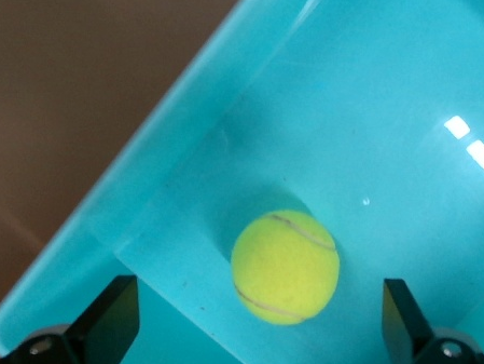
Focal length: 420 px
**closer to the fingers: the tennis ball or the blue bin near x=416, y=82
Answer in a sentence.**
Between the blue bin and the tennis ball, the end-of-arm tool is nearest to the tennis ball.

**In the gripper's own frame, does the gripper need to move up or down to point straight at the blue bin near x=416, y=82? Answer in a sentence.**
To aim directly at the blue bin near x=416, y=82, the end effector must shift, in its own frame, up.

